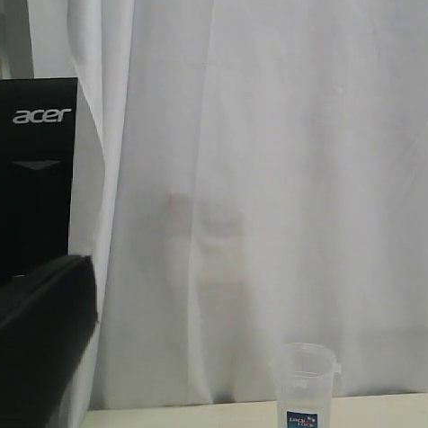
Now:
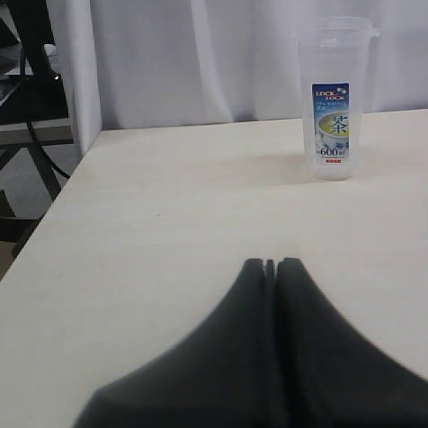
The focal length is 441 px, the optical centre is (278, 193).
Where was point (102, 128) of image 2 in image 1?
[89, 408]
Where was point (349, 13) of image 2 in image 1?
[317, 315]
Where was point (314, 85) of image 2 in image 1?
[288, 412]
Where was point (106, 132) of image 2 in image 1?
[92, 413]
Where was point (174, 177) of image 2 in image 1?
out of view
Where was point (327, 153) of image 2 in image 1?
out of view
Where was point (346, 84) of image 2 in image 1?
[315, 415]
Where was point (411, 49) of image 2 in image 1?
[370, 343]
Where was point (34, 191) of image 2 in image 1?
out of view
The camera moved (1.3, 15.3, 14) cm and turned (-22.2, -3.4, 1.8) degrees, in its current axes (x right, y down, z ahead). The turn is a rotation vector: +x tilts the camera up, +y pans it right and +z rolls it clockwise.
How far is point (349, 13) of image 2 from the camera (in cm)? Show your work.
In image 1: (317, 315)
Lens distortion: small
Without the rotation = (317, 315) rotated by (22.2, 3.4, -1.8) degrees = (343, 139)
Shift in y = 139 - 13 = 126 px
Pixels from centre = 139 - 193 = -54 px
Depth = (focal length × move down - pixels from centre × move ahead) / shift = (441 × 15.3 - (-54) × 14) / 126 = (6747.3 - (-756)) / 126 = 7503.3 / 126 = 59.6 cm
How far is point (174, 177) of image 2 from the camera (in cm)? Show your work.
In image 1: out of view, so can't triangulate
Depth by eye ≈ 55.3 cm
